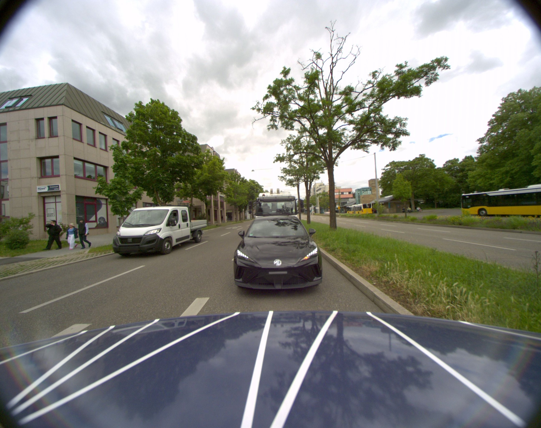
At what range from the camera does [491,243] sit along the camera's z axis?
861 centimetres

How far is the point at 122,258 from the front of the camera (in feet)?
27.4

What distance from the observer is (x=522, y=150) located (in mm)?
21674

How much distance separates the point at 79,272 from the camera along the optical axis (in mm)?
6252

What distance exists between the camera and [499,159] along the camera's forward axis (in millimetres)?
24122

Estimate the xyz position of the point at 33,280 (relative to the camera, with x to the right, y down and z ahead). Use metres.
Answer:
(-7.04, 1.89, 5.61)

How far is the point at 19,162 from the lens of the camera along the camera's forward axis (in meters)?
16.1

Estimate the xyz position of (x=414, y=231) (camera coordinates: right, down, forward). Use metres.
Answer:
(10.89, 1.14, 14.45)

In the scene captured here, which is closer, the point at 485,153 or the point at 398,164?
the point at 485,153

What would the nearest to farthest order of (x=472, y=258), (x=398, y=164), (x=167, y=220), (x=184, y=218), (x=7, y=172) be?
(x=472, y=258)
(x=167, y=220)
(x=184, y=218)
(x=7, y=172)
(x=398, y=164)

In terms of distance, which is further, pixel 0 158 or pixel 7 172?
pixel 7 172

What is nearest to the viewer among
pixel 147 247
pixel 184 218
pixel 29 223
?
pixel 147 247

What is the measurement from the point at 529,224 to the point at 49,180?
34.9 meters

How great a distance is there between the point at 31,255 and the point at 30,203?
9.80m

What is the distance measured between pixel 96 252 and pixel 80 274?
4940 mm

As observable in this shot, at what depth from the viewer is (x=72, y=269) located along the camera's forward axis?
6734 mm

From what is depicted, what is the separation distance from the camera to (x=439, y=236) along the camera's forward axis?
1132cm

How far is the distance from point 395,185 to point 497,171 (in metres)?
12.1

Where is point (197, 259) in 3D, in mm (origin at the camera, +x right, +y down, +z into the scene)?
(-2962, 1737, 7566)

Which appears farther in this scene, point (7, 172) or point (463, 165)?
point (463, 165)

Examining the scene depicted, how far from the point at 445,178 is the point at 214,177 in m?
45.0

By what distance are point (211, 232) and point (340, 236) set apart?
13.7 metres

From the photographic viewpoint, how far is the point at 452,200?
51.7 meters
